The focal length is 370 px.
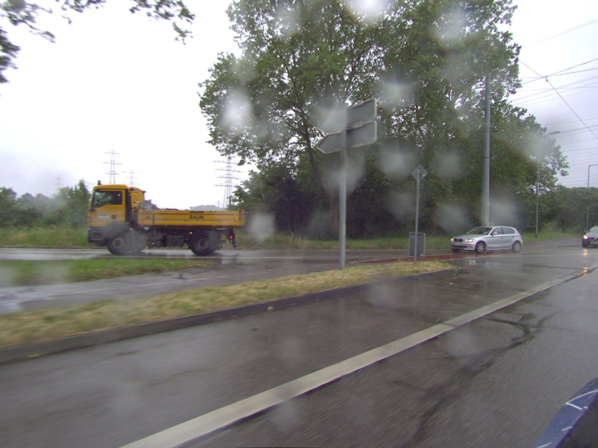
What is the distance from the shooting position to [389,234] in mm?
29995

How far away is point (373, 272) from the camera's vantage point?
9.50m

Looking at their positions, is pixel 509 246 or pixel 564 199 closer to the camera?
pixel 509 246

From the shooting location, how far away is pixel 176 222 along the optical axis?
15798 mm

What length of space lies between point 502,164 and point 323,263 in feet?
75.0

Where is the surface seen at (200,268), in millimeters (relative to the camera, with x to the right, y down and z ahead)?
(-3123, 1367, 11556)

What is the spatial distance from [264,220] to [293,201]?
9.56ft

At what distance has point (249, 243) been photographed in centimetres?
2125

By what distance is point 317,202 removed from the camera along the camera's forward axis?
27488 millimetres

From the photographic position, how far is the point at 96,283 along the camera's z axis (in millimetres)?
8386

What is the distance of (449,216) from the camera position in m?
35.8

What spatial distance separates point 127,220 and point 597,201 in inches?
1971

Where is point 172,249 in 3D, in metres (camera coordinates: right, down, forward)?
(-6.90, 1.32, 19.84)

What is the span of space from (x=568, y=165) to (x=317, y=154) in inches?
1001

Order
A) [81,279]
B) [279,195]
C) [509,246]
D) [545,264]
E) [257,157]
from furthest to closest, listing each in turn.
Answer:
[257,157] → [279,195] → [509,246] → [545,264] → [81,279]

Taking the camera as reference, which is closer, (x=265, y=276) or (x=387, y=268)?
(x=265, y=276)

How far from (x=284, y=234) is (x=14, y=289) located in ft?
54.4

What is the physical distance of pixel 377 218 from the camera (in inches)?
1295

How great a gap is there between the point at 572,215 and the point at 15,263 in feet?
175

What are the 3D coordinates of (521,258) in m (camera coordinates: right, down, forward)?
(9.42, 1.38, 16.30)

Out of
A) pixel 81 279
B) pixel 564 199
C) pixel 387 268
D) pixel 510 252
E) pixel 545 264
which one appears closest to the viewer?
pixel 81 279

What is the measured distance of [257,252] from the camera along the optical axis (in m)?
17.9

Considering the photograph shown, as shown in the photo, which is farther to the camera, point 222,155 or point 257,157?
point 257,157
